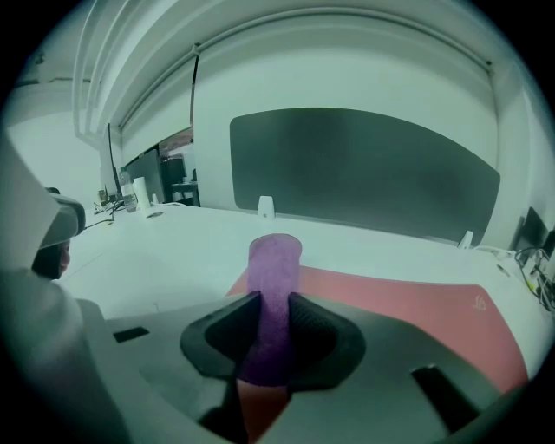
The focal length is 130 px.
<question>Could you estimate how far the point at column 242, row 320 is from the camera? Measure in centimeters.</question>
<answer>7.7 centimeters.</answer>
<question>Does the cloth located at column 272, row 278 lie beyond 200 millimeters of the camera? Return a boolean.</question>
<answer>False</answer>
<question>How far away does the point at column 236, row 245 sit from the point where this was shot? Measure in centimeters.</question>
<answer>22.1 centimeters.</answer>
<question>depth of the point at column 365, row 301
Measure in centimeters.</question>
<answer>11.8 centimeters.</answer>
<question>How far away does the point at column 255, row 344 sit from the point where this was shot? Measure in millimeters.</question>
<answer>87 millimeters.</answer>
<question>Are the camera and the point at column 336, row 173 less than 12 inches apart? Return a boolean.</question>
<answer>True</answer>
